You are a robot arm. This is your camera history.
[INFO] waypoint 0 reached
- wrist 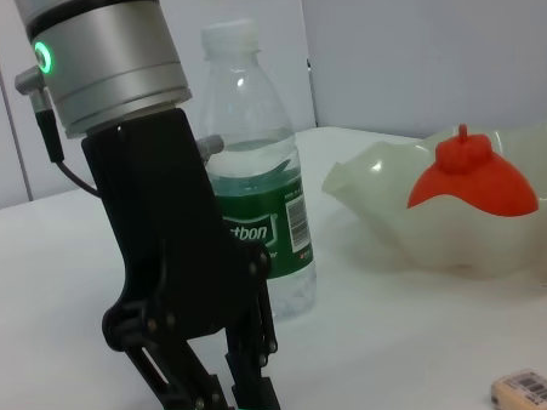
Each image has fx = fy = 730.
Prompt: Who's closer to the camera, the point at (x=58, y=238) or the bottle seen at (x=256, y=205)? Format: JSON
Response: {"value": "bottle seen at (x=256, y=205)"}

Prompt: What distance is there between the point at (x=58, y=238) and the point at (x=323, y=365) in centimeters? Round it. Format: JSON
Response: {"value_cm": 38}

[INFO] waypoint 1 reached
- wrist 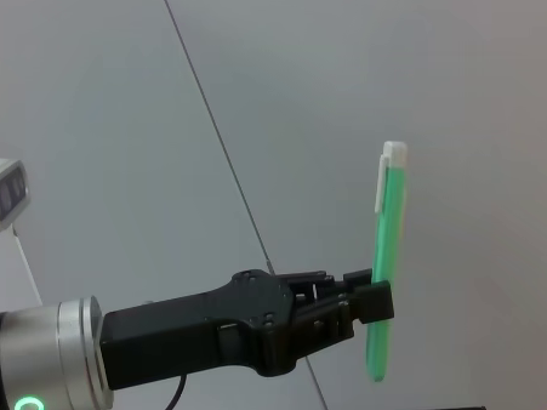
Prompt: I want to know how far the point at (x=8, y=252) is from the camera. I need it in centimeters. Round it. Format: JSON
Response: {"value_cm": 101}

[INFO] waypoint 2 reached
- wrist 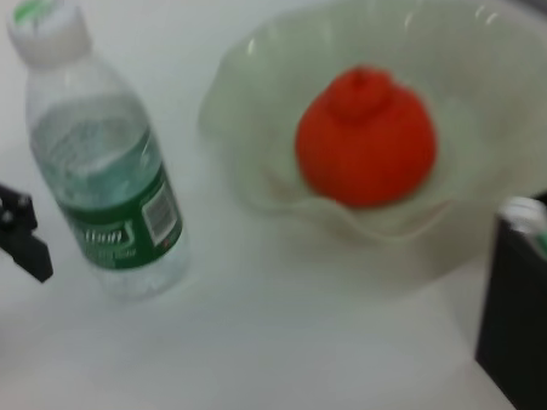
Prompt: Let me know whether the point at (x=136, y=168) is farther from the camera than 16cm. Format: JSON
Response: {"value": true}

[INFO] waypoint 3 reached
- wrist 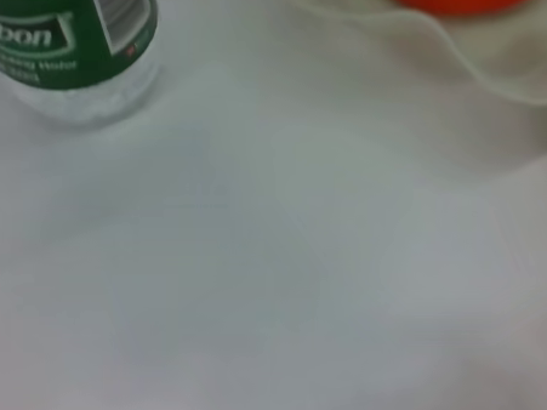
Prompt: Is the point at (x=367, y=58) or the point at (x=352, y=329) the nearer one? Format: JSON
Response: {"value": "point at (x=352, y=329)"}

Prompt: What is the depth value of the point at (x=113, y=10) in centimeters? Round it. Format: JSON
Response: {"value_cm": 21}

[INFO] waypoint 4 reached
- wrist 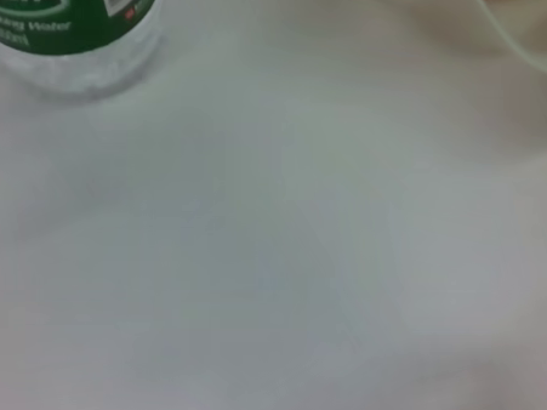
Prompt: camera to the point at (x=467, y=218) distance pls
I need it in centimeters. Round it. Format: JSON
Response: {"value_cm": 23}

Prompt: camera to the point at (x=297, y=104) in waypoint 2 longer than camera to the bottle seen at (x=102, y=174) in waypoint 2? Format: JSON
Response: {"value": true}

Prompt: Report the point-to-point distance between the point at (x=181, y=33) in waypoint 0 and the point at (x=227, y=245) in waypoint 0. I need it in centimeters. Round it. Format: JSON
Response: {"value_cm": 67}

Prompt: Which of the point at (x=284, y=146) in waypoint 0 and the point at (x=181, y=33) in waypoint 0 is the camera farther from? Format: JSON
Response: {"value": "point at (x=181, y=33) in waypoint 0"}

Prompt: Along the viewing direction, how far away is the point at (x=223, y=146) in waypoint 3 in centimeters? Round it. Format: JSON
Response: {"value_cm": 26}

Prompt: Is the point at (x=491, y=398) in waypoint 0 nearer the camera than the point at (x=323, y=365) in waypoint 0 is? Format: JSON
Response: {"value": true}

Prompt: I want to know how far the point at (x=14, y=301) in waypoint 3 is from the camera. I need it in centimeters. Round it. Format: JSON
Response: {"value_cm": 23}

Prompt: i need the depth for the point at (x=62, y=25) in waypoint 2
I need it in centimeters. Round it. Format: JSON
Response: {"value_cm": 31}

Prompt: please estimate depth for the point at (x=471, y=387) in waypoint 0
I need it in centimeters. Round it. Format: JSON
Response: {"value_cm": 34}

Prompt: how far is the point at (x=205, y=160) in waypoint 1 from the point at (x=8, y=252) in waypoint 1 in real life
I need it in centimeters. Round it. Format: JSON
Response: {"value_cm": 37}

